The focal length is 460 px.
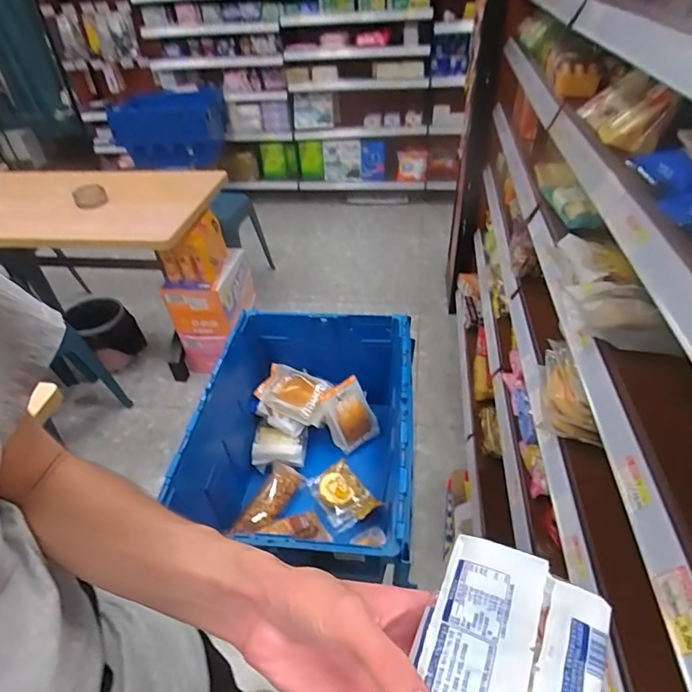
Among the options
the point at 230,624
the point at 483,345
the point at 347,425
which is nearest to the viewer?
the point at 230,624

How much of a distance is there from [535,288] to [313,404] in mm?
602

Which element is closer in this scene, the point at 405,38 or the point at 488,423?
the point at 488,423

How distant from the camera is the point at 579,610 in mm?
238

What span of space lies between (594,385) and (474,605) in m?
0.55

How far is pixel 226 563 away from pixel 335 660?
0.296 ft

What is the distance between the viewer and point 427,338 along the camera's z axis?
82.04 inches

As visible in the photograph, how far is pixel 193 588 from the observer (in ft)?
1.00

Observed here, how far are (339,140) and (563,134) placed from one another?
206.1 cm

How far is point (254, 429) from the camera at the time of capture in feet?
3.67

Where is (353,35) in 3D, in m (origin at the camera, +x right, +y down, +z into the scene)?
(0.040, -1.549, 2.307)

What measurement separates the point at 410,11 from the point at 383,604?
2678 millimetres

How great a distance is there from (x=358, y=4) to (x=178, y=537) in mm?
2608

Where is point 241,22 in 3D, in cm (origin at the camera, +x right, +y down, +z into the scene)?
(-54.6, -168.9, 241.1)

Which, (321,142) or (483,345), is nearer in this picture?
(483,345)

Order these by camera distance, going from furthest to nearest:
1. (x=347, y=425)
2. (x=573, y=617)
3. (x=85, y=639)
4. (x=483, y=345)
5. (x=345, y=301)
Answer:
1. (x=345, y=301)
2. (x=483, y=345)
3. (x=347, y=425)
4. (x=85, y=639)
5. (x=573, y=617)

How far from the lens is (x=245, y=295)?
1794 millimetres

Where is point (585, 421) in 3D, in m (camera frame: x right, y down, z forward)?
(0.395, 0.124, 0.763)

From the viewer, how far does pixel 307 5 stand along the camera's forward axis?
2.32m

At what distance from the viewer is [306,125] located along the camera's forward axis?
264.2 cm

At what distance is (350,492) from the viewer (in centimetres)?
101.6

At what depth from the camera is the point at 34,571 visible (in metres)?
0.34

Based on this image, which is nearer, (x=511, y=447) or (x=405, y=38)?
(x=511, y=447)
